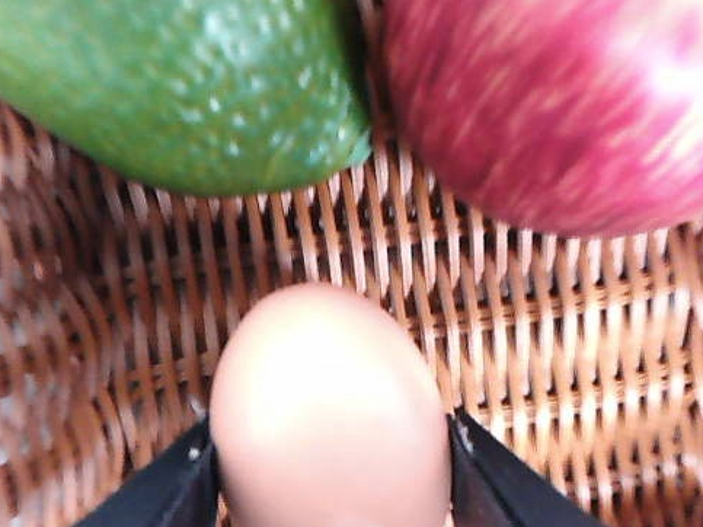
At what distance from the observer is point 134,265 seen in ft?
0.472

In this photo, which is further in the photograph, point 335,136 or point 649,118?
point 335,136

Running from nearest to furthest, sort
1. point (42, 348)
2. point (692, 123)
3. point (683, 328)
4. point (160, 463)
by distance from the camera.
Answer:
point (692, 123) < point (160, 463) < point (42, 348) < point (683, 328)

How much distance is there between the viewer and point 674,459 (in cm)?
15.4

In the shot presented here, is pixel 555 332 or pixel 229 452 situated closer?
pixel 229 452

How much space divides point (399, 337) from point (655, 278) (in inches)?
2.75

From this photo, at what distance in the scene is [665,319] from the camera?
152 millimetres

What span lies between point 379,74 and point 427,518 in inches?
3.29

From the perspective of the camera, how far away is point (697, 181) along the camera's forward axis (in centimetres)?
8.5

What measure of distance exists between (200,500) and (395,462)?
0.031m

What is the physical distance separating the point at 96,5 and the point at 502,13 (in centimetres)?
5.2

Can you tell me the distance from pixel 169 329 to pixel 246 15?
0.252 ft

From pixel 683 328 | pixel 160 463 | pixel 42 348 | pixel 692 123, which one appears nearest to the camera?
pixel 692 123

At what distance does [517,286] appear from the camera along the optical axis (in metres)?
0.148

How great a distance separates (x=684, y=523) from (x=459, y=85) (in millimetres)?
124

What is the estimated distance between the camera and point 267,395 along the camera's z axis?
106 mm

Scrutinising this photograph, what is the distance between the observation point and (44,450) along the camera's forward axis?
0.127 meters

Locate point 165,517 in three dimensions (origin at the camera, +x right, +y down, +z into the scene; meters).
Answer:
(-0.025, 0.034, 0.088)

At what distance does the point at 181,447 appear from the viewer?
108 millimetres

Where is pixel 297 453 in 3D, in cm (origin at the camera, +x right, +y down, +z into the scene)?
(-0.9, 3.0, 10.4)

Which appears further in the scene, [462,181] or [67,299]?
[67,299]

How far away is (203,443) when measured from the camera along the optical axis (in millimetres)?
110

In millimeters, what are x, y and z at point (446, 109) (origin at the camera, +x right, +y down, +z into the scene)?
(13, -22, 93)
